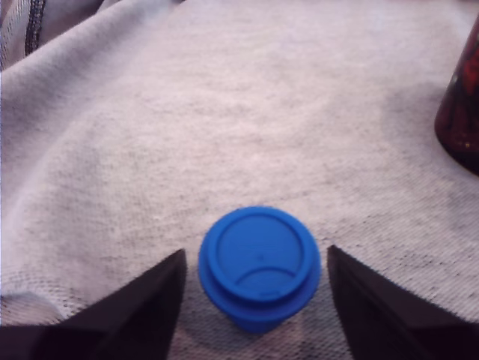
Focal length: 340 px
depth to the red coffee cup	16.0 cm
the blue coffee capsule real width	3.4 cm
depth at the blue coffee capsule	9.3 cm
